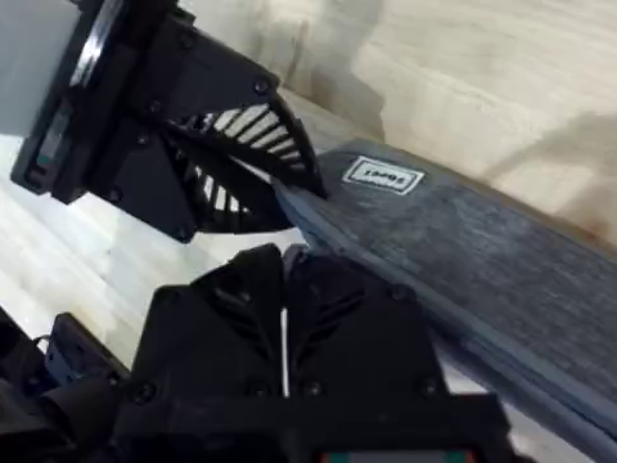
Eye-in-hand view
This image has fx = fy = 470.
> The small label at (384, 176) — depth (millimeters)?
240 millimeters
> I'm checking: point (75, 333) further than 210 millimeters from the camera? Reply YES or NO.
YES
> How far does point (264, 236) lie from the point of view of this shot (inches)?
13.2 inches
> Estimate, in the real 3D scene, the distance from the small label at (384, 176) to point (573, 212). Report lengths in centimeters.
9.7 centimeters
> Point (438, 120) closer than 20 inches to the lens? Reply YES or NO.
YES
